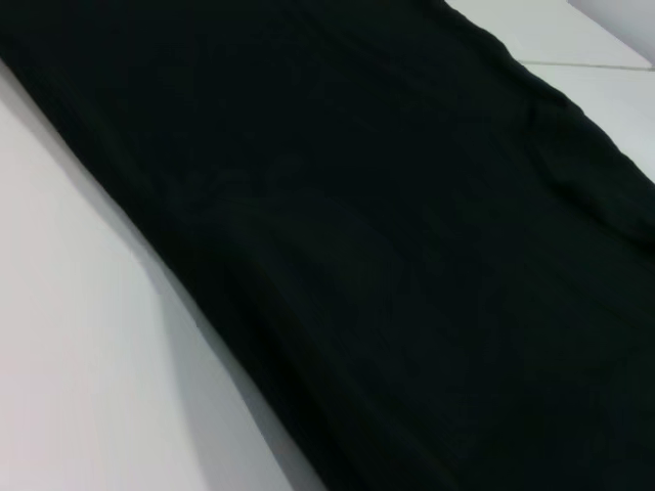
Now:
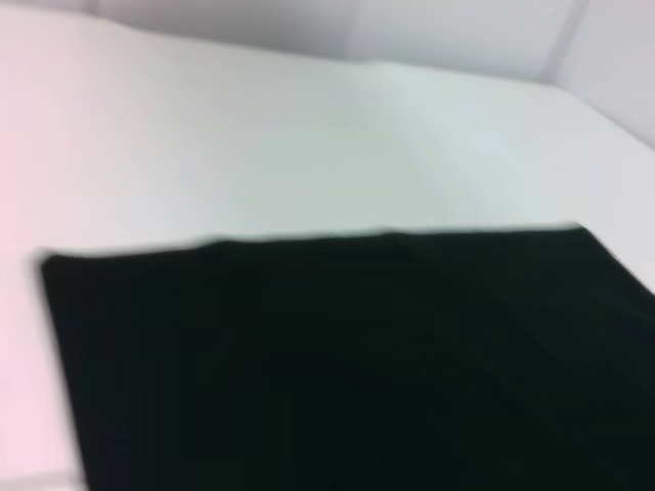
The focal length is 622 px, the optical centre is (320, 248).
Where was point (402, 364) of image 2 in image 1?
[259, 20]
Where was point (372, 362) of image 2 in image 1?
[232, 15]
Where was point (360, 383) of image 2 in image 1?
[223, 23]
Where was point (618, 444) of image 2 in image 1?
[428, 85]
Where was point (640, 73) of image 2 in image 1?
out of view
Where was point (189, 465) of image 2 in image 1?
[81, 40]
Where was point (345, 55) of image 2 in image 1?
out of view
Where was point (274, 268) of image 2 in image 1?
out of view
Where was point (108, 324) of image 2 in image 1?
out of view
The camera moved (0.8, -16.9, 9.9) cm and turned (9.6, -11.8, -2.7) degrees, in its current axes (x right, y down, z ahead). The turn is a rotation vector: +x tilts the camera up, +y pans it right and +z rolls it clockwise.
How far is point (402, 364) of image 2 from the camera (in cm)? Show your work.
Same point in image 1: (259, 20)
Lens distortion: small
Without the rotation = (259, 20) rotated by (-9.6, 11.8, 2.7) degrees = (396, 133)
Disparity in y = 133 - 364 = -231 px
Pixels from centre = 133 - 248 = -115 px
Depth = (focal length * move down - pixels from centre * move ahead) / disparity = (622 * (-16.9) - (-115) * 9.9) / (-231) = (-10511.8 - (-1138.5)) / (-231) = -9373.3 / (-231) = 40.6 cm
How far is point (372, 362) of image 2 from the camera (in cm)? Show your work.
Same point in image 1: (232, 15)
Lens distortion: small
Without the rotation = (232, 15) rotated by (-9.6, 11.8, 2.7) degrees = (370, 128)
Disparity in y = 128 - 362 = -234 px
Pixels from centre = 128 - 248 = -120 px
Depth = (focal length * move down - pixels from centre * move ahead) / disparity = (622 * (-16.9) - (-120) * 9.9) / (-234) = (-10511.8 - (-1188)) / (-234) = -9323.8 / (-234) = 39.8 cm
